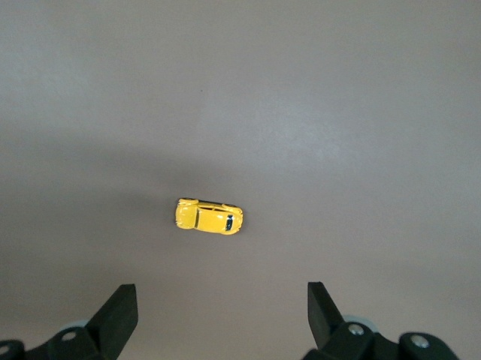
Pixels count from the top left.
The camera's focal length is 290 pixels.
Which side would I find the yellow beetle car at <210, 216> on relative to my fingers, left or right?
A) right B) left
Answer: B)
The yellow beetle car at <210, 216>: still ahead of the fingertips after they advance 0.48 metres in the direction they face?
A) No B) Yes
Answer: A)
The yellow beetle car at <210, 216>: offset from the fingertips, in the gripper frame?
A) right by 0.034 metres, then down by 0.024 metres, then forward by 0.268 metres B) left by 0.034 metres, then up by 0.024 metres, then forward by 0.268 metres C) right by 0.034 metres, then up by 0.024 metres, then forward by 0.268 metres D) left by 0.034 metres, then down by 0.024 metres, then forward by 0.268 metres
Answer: D)
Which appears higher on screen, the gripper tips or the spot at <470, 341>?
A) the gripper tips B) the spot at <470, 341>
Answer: A)
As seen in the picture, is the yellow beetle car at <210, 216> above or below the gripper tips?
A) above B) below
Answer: A)
